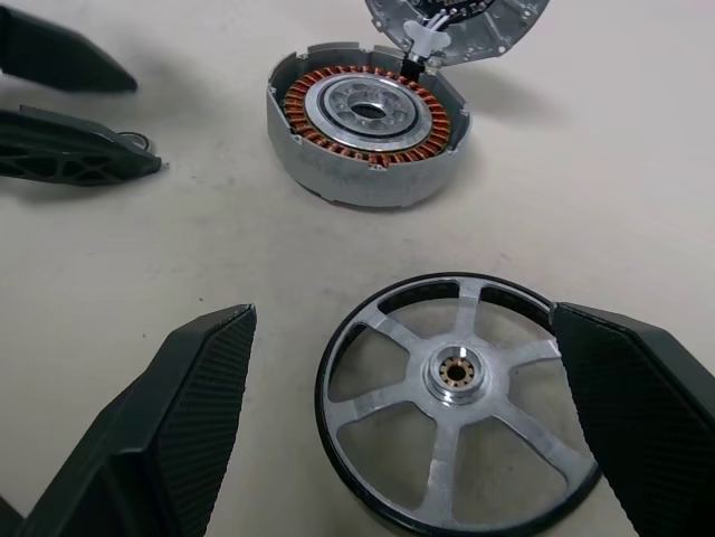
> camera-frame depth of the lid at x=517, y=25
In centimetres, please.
19.8 cm
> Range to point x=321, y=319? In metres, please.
0.164 m
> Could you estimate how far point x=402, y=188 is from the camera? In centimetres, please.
19.6 cm
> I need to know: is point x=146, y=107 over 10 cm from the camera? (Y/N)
Y
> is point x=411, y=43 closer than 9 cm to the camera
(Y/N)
N
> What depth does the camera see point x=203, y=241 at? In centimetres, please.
17.7 cm
